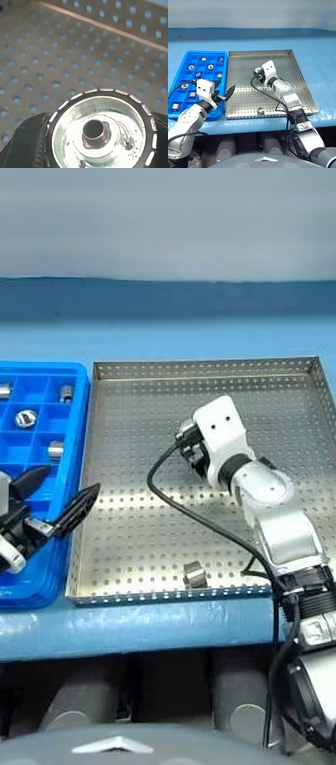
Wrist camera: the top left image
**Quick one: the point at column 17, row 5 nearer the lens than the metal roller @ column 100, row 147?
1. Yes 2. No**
2

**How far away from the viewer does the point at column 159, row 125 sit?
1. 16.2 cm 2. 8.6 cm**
2

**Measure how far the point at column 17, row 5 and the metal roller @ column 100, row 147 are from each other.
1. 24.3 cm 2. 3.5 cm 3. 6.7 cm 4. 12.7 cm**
1

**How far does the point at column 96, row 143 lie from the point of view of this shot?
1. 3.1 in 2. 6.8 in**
1

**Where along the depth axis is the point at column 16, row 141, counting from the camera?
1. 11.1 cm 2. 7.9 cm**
2

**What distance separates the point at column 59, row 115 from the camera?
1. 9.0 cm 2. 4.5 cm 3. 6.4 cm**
1

